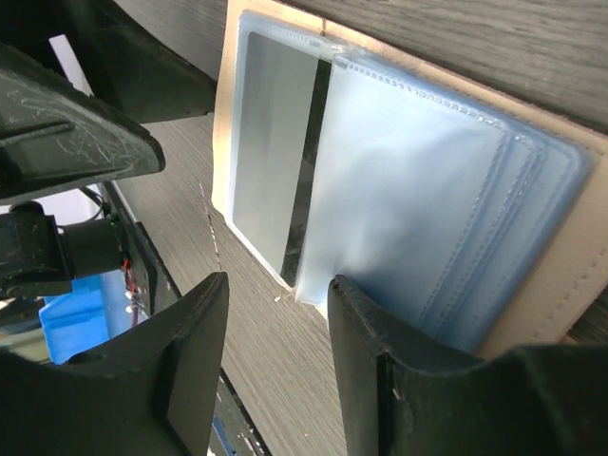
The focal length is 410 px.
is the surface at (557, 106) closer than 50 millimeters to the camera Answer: no
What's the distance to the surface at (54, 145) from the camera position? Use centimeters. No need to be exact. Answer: 15
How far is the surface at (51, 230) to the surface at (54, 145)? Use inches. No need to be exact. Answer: 12
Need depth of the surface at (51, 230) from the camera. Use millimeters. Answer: 415
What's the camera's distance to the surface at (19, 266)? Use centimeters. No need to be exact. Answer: 37
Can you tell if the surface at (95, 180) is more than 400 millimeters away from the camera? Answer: no
